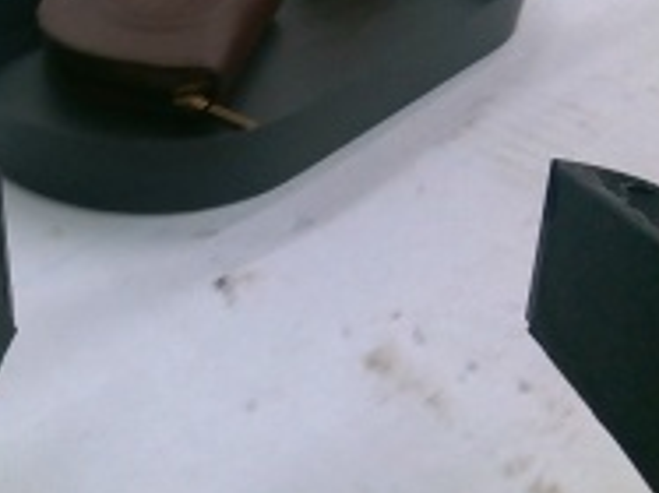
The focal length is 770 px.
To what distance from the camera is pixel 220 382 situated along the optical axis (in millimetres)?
207

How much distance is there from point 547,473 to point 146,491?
0.099m

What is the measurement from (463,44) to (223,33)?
0.104 metres

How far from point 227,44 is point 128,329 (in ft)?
0.423

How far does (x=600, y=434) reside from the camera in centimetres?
21.5

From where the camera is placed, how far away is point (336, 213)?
0.868 ft

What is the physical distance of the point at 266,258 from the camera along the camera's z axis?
24.4 cm

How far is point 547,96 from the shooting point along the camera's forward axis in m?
0.338

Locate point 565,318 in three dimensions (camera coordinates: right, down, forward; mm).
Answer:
(31, 9, 110)

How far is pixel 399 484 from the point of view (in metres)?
0.194

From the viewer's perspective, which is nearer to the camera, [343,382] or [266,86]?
[343,382]

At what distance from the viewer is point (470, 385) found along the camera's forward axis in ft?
0.720

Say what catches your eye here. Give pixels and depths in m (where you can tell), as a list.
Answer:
- pouch [163,15]: 0.293 m
- oval tray [445,15]

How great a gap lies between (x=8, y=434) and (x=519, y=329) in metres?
0.146

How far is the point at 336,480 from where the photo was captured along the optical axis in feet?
0.630

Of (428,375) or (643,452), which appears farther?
(428,375)

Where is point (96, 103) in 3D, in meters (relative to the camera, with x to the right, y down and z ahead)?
(-0.092, -0.056, 0.290)

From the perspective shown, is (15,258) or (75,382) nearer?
(75,382)
